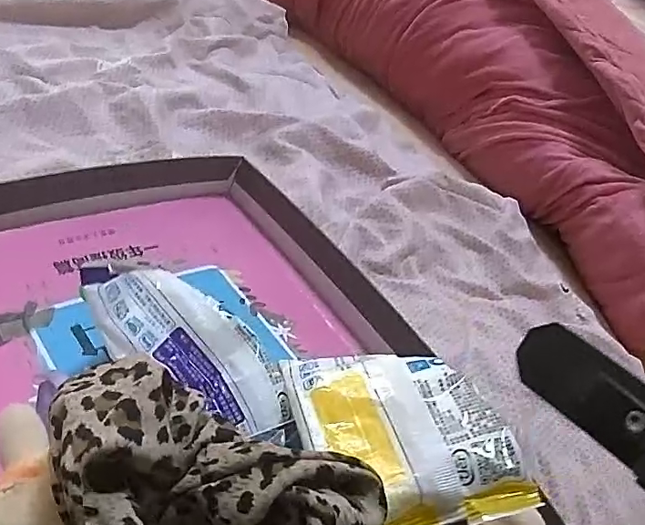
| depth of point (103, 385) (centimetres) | 11.5 |
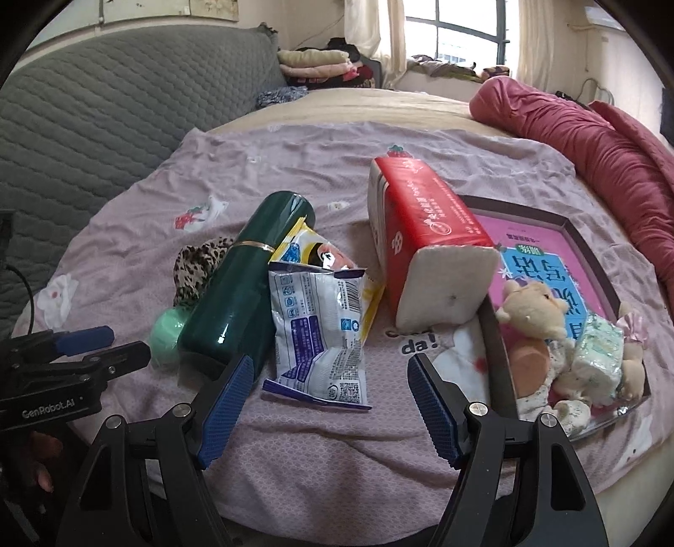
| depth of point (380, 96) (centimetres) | 110.4 |
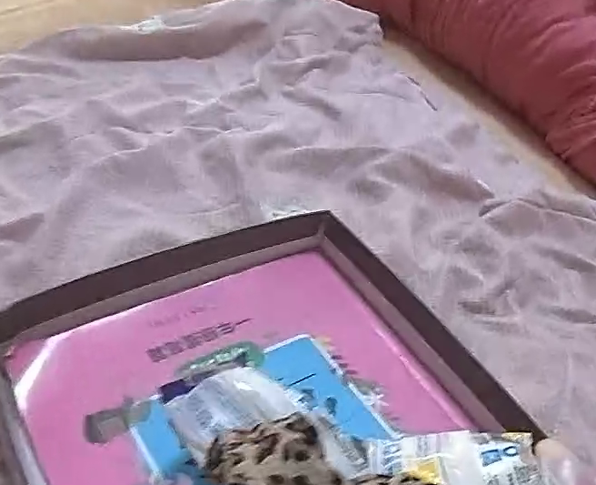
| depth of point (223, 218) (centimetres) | 38.6 |
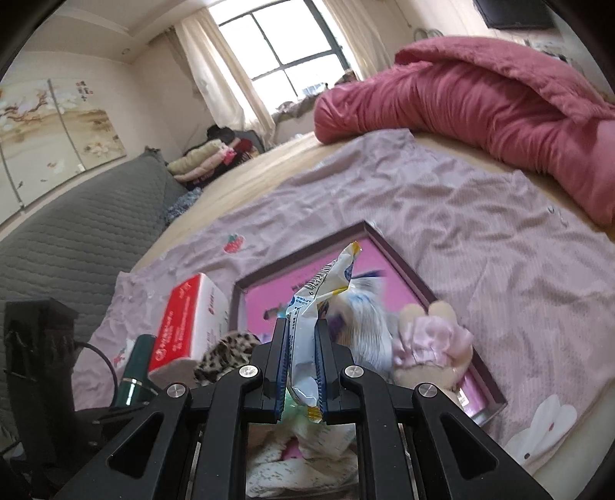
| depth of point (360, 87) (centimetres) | 79.9 |
